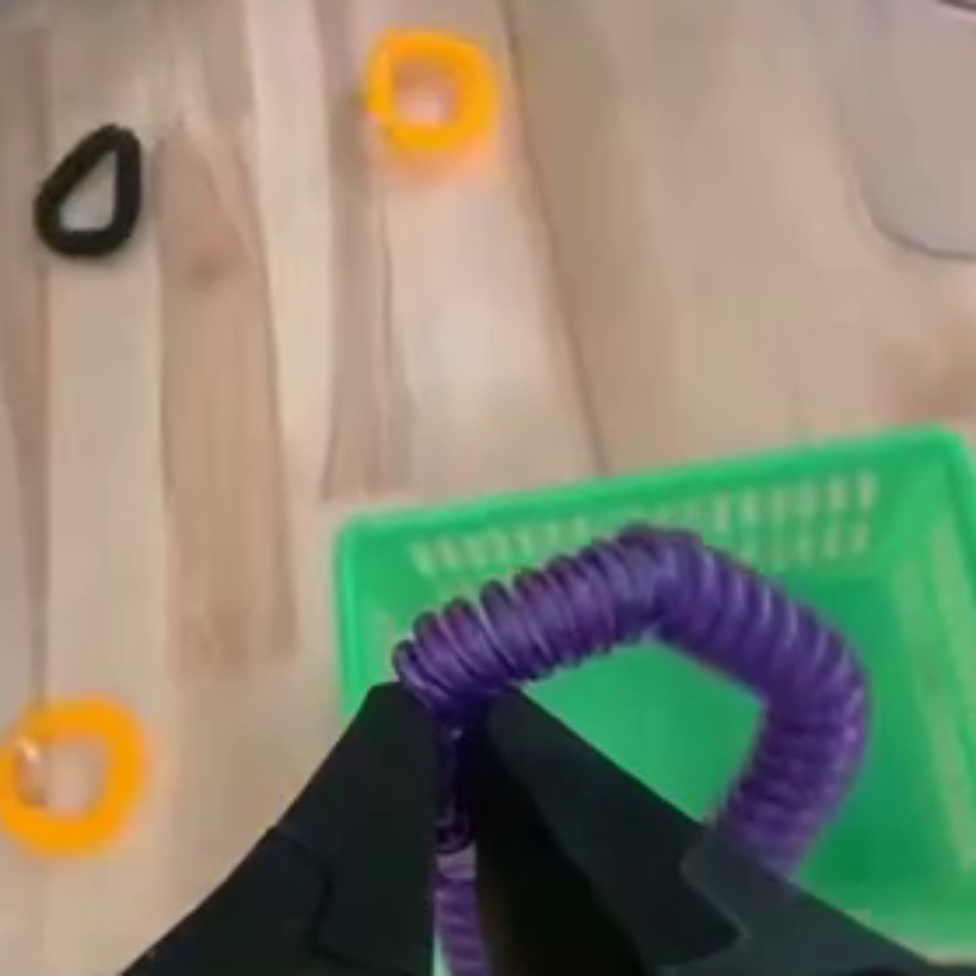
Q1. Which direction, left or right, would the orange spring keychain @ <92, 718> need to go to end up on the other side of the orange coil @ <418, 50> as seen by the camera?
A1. right

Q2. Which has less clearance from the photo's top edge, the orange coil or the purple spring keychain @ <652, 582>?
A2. the orange coil

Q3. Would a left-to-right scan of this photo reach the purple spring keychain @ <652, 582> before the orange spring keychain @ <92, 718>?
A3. no

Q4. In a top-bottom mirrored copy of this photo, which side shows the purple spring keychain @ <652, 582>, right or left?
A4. right

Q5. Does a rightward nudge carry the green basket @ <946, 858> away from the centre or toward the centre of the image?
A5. away from the centre

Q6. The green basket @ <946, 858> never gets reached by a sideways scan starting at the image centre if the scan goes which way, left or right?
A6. left

